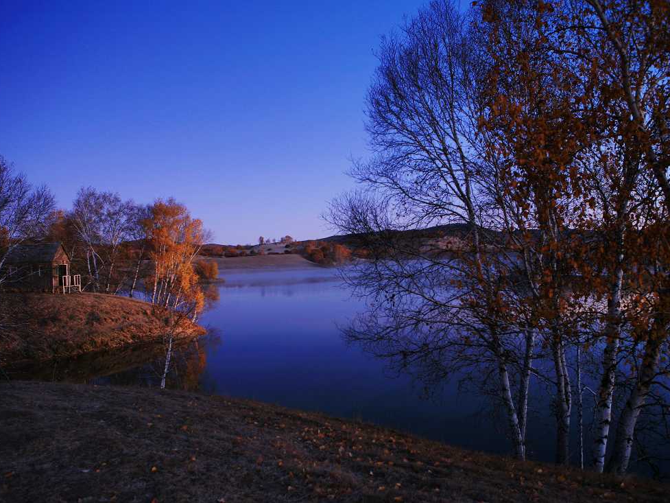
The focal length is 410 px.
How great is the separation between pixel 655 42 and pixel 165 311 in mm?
27134

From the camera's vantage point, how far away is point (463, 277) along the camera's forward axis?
8.02 m

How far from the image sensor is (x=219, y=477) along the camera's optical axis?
15.6ft

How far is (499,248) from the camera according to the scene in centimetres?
697

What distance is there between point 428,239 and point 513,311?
257 cm

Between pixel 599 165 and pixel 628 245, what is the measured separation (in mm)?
1678

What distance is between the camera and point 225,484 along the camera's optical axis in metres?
4.59

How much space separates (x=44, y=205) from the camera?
2007cm

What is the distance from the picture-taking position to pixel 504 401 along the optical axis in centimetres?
788

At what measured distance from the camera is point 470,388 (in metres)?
15.3

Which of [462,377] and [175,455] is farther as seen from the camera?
[462,377]

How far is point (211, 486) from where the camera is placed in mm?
4475

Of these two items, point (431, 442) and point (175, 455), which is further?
point (431, 442)

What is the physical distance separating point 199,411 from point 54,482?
3989mm

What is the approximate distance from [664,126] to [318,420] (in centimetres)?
809

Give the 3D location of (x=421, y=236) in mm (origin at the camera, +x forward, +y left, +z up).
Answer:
(8445, -1783, 311)

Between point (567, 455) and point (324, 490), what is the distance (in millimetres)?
5466

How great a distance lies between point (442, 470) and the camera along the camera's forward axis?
5.68m

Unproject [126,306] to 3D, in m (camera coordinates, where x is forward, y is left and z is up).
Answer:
(28.46, 14.64, -3.86)

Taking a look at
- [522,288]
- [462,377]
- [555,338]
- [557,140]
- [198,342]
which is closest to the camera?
[557,140]

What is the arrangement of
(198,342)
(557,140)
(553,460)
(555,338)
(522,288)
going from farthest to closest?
(198,342) > (553,460) > (522,288) > (555,338) > (557,140)

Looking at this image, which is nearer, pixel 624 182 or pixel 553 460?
pixel 624 182

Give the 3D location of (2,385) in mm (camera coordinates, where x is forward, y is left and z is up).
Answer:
(9286, 7652, -3077)
